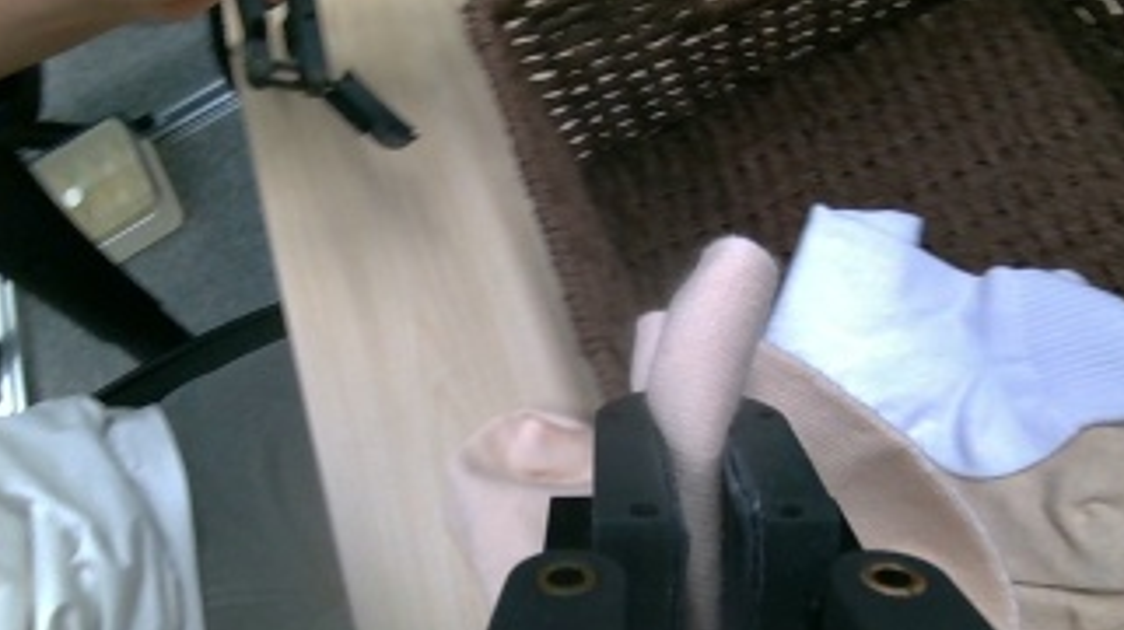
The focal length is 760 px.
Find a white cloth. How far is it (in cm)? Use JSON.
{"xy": [1006, 358], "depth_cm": 29.5}
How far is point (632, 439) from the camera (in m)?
0.095
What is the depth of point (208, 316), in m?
1.253
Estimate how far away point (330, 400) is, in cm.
38.4
